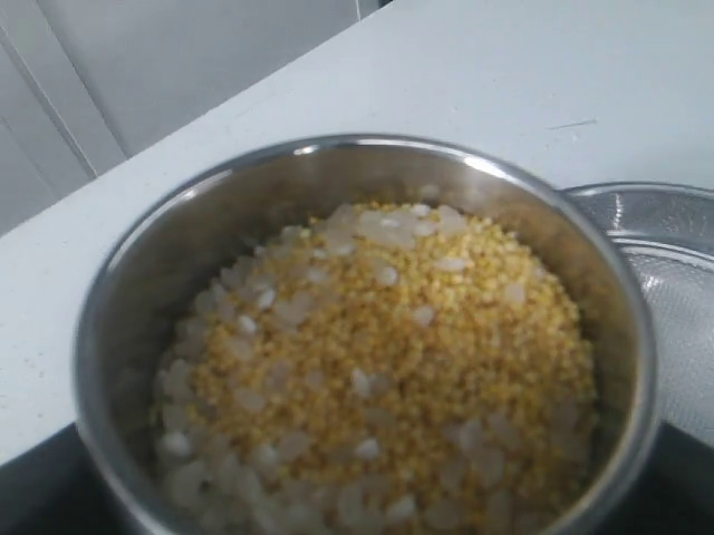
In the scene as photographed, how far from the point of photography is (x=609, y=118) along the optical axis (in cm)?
40.9

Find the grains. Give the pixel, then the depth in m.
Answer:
(379, 369), 0.085 m

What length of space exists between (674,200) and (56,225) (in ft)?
1.374

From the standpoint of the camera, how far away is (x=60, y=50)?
773mm

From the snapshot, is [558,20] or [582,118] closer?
[582,118]

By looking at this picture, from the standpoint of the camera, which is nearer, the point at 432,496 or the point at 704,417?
the point at 432,496

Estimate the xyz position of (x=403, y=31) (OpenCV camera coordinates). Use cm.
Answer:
(4.7, -20.6, 53.9)

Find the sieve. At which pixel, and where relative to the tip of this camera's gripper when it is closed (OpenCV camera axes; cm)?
(669, 256), offset (17.2, -2.4, 18.6)

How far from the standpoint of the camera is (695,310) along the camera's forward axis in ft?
0.941

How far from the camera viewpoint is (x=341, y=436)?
0.264ft

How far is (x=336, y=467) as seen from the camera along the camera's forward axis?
0.073 metres

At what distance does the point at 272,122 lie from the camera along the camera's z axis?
0.472 metres

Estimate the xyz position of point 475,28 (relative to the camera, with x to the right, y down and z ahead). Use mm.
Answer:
(114, -203, 523)

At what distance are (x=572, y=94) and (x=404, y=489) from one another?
1.402 feet

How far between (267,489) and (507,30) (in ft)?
1.708

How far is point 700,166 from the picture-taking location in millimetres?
363

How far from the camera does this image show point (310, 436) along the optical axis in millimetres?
81

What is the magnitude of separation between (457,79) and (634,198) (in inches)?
8.48

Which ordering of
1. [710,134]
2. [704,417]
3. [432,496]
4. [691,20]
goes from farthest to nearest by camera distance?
[691,20], [710,134], [704,417], [432,496]
